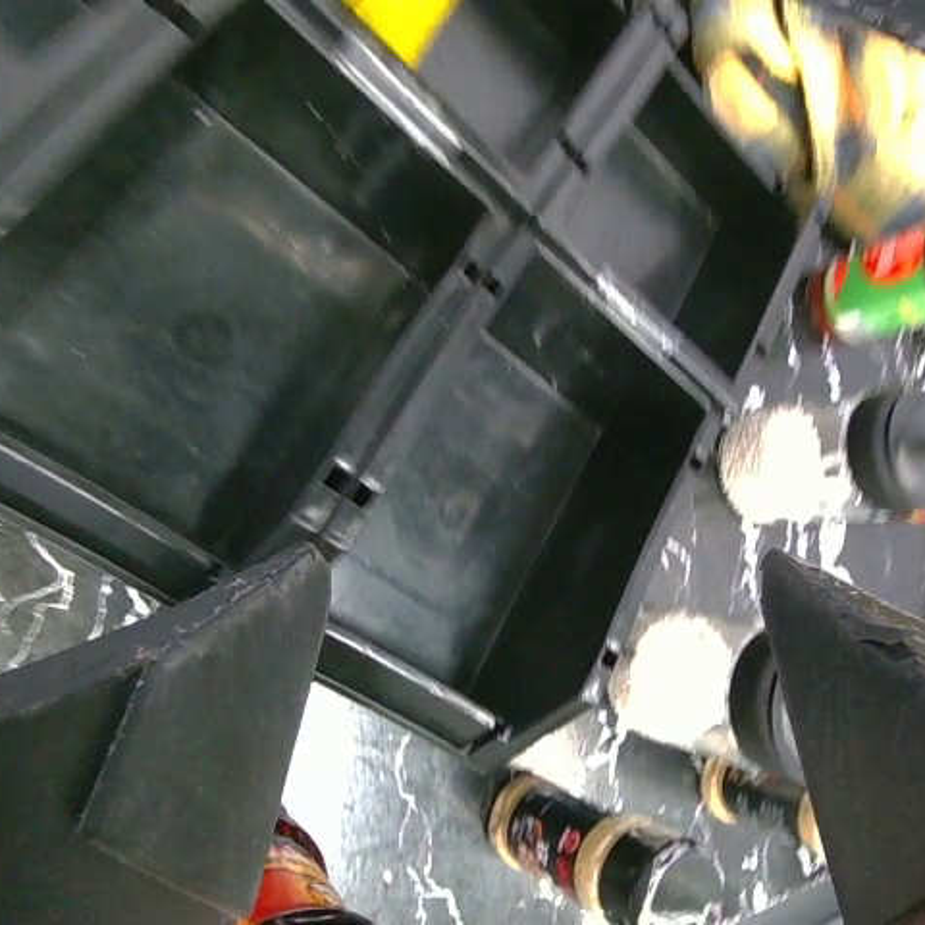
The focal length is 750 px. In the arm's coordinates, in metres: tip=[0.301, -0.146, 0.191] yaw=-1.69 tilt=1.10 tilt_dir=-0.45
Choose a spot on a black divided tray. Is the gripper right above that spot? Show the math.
Black divided tray: at (422, 326)
Going straight down, the gripper lands at: (312, 567)
Gap right in the image: about 0.012 m
Gap up in the image: about 0.080 m
Image right, in the arm's axes = (cos(yaw), sin(yaw)) = (cos(-1.69), sin(-1.69)) = (-0.119, -0.993)
Image up, in the arm's axes = (-sin(yaw), cos(yaw)) = (0.993, -0.119)
Move = gap right * image right + gap up * image up = 0.012 * (-0.119, -0.993) + 0.080 * (0.993, -0.119) = (0.078, -0.021) m
New position = tip + move = (0.301, -0.146) + (0.078, -0.021) = (0.379, -0.167) m
Length of the move = sqrt(0.078^2 + (-0.021)^2) = 0.081 m
Lined up (within 0.02 m)? 0.081 >= 0.02, so no
